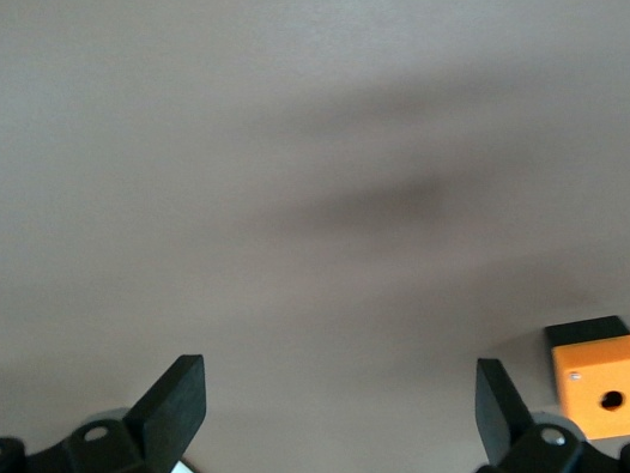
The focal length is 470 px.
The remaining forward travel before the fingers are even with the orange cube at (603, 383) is 8.1in.
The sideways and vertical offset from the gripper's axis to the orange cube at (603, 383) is 8.0in to the right and 4.6in down.
